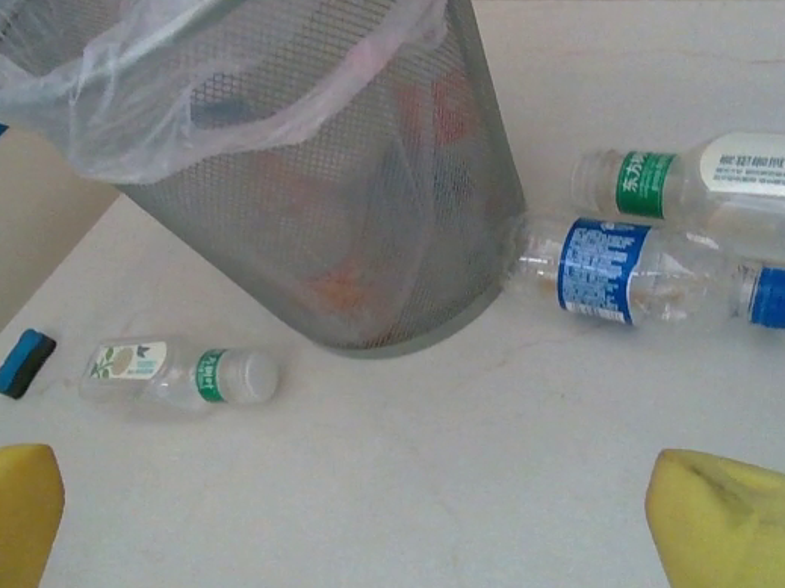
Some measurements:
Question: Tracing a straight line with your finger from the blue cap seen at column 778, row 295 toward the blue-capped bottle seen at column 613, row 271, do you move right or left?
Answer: Left.

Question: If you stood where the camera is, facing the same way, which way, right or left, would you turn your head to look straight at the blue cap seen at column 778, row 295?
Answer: Right.

